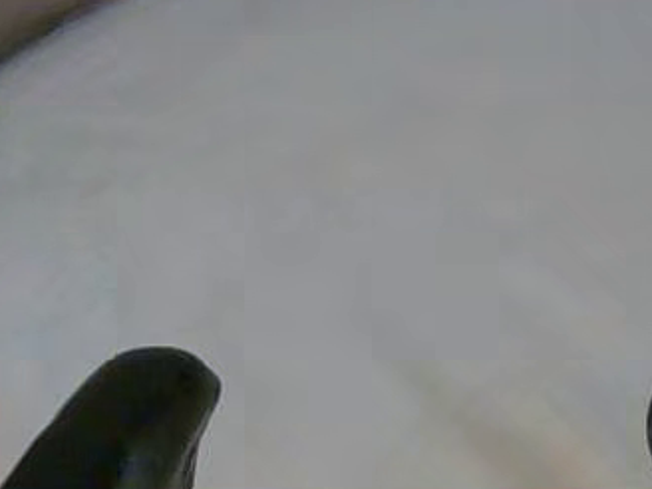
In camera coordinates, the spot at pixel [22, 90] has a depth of 0.495 m.
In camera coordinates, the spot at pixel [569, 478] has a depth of 0.242 m.
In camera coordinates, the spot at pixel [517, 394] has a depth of 0.273 m.
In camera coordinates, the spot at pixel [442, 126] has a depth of 0.437 m.
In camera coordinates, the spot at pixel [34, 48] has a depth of 0.542 m.
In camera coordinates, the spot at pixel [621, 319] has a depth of 0.302 m.
